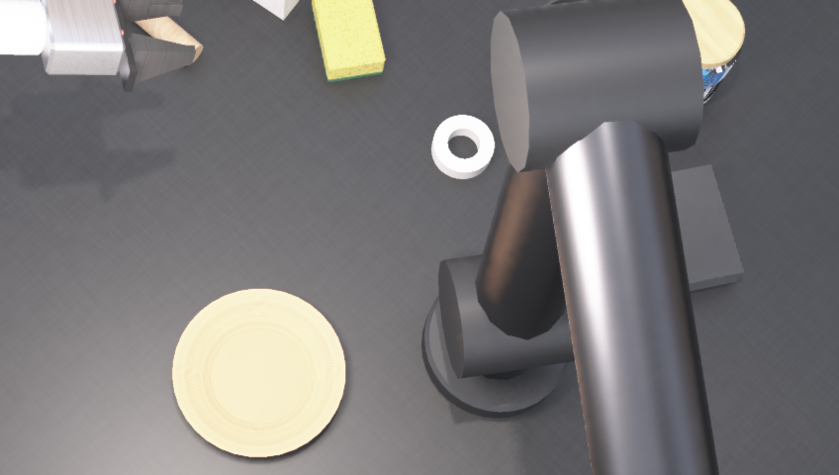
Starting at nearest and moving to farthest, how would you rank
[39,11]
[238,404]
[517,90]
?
[517,90] → [39,11] → [238,404]

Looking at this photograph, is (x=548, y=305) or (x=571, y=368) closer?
(x=548, y=305)

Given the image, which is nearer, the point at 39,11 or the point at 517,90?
the point at 517,90

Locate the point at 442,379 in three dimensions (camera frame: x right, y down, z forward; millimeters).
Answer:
(21, 129, 1503)

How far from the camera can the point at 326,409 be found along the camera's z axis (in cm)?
149.9

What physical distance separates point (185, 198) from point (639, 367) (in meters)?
0.66

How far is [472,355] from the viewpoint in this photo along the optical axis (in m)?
1.38

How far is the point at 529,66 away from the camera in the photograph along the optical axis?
1.02 m

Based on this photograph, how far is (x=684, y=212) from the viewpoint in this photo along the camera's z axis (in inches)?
62.17

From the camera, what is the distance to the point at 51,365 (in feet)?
4.94

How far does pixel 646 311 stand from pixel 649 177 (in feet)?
0.28

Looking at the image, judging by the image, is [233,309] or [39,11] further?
[233,309]

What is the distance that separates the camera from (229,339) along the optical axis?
1.52 metres

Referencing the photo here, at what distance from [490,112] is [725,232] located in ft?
0.84

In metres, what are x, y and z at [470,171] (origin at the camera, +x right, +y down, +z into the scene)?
(0.049, -0.063, 1.584)

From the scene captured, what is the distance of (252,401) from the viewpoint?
1510 mm

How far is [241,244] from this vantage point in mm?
1559

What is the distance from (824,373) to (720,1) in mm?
366

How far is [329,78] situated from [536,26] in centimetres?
59.8

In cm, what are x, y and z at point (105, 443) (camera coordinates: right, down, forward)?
(-28.2, 18.5, 148.8)

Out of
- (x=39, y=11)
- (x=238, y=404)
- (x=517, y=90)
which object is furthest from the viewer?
(x=238, y=404)

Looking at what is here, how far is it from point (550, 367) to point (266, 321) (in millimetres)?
264

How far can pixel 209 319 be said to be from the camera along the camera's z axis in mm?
1516
